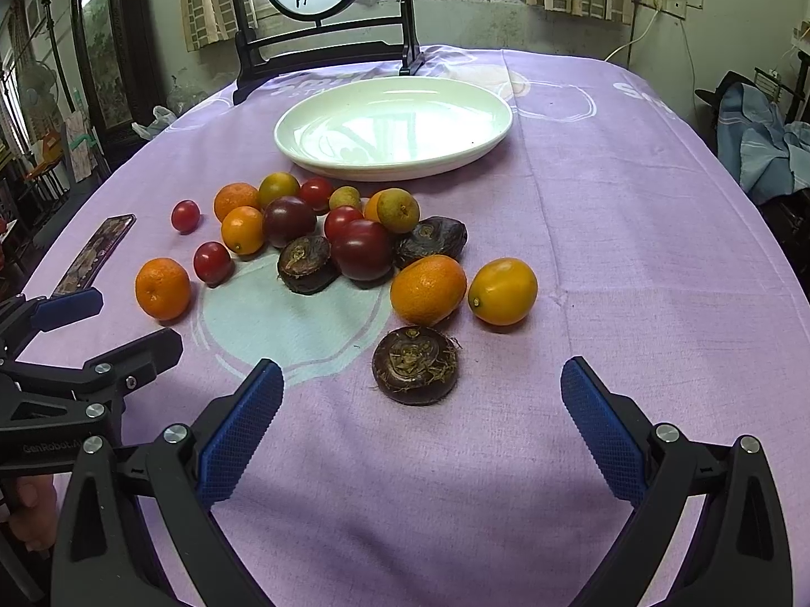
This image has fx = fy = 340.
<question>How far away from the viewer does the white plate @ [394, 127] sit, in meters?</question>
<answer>In this image, the depth of the white plate @ [394, 127] is roughly 0.37 meters.</answer>
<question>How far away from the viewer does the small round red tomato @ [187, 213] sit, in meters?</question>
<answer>In this image, the depth of the small round red tomato @ [187, 213] is roughly 0.26 meters.</answer>
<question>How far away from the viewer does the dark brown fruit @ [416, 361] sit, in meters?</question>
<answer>In this image, the depth of the dark brown fruit @ [416, 361] is roughly 0.16 meters.</answer>
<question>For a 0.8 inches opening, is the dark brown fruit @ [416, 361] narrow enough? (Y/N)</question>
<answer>N.</answer>
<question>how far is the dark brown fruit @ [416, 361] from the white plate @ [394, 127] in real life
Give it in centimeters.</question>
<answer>In the real scene, the white plate @ [394, 127] and the dark brown fruit @ [416, 361] are separated by 29 centimeters, point to point.</answer>
